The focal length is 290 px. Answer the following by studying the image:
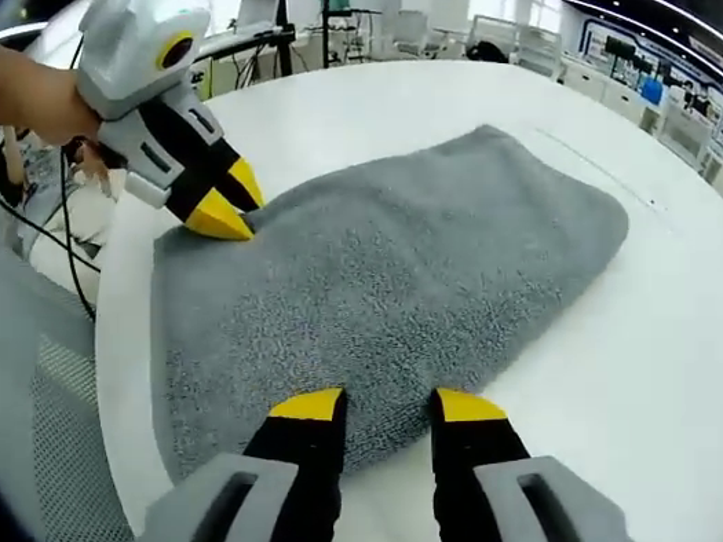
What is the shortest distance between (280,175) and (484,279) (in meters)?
0.204

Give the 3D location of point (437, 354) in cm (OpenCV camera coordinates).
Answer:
(3.5, 3.9, 13.0)

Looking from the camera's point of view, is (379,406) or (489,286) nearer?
(379,406)

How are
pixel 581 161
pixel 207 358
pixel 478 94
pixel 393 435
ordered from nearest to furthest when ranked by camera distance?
pixel 393 435 → pixel 207 358 → pixel 581 161 → pixel 478 94

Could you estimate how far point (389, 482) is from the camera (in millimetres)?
106

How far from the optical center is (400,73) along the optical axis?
20.85 inches

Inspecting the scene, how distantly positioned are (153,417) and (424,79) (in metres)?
0.656

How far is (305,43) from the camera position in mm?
1537

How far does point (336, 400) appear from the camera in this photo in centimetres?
10.0

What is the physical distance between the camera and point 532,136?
0.321 m

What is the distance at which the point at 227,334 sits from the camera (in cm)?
14.1

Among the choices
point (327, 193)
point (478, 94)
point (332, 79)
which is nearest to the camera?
point (327, 193)

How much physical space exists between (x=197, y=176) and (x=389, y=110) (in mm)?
295

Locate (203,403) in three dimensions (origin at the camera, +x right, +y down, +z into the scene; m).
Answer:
(-0.079, 0.065, 0.118)

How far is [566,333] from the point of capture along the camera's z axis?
0.472ft

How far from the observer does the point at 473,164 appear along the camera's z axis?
0.769 ft

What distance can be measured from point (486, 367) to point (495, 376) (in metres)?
0.012

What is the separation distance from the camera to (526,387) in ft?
0.420

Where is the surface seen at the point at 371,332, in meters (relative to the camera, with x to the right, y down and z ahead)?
(0.005, 0.030, 0.140)

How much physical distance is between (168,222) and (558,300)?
316 millimetres

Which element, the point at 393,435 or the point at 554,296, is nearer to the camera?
the point at 393,435

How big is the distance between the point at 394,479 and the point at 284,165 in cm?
27.4

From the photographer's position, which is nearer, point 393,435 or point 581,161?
point 393,435
